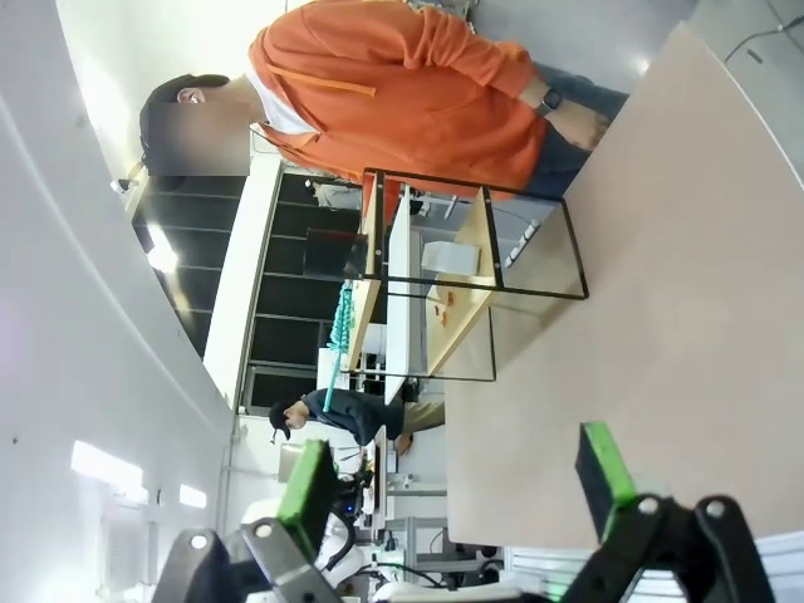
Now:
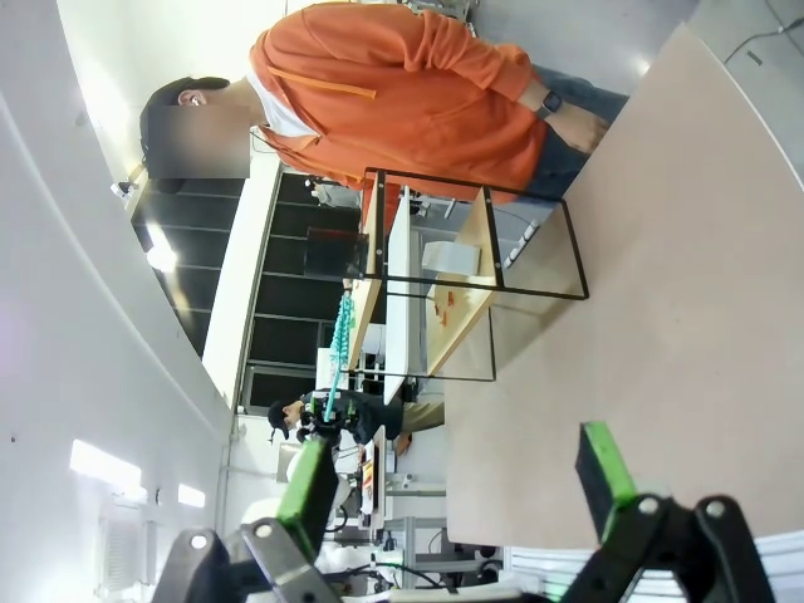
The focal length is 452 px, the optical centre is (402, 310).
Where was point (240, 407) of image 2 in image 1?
[241, 408]
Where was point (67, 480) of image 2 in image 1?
[68, 480]
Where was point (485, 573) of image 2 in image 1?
[486, 573]
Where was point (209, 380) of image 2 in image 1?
[210, 380]
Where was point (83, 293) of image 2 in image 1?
[84, 294]
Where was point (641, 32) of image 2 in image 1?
[641, 30]
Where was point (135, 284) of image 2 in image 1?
[135, 285]
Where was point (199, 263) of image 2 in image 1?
[199, 263]
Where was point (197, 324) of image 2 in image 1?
[198, 325]
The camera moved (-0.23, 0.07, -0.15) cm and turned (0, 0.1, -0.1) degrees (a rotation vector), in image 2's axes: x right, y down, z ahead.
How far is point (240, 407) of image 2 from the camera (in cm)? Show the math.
Same point in image 1: (241, 408)
Lens distortion: too large to triangulate
Depth ≈ 550.4 cm
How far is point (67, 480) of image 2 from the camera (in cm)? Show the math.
Same point in image 1: (68, 480)
Lens distortion: too large to triangulate
Depth ≈ 178.7 cm
